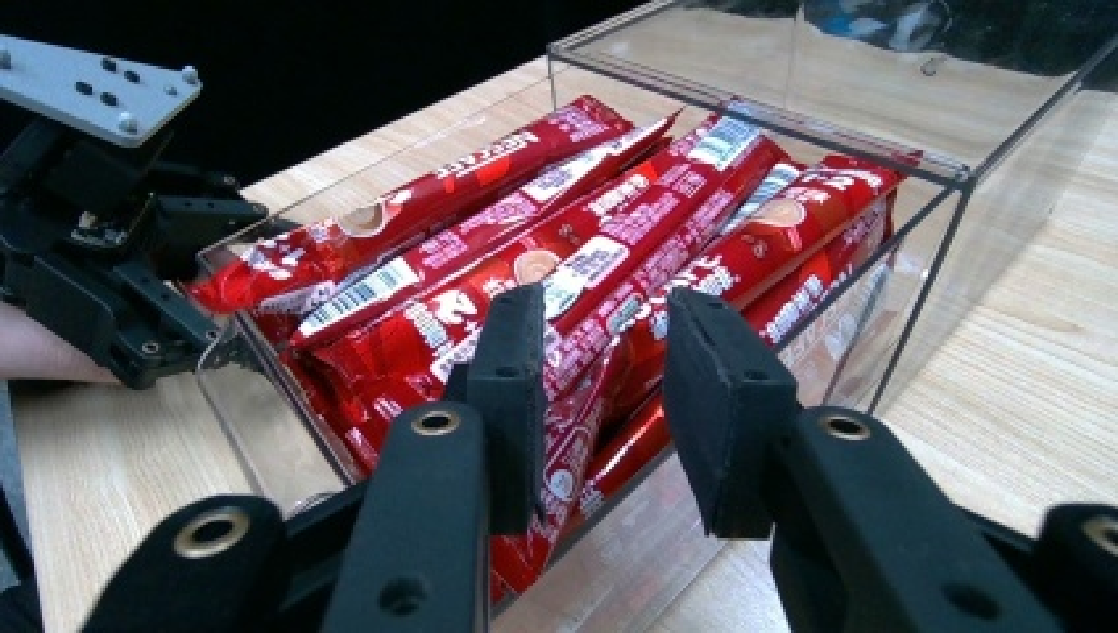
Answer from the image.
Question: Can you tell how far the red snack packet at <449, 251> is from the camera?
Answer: 16.5 centimeters.

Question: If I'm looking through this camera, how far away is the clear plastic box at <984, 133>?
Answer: I'd estimate 29.0 centimeters.

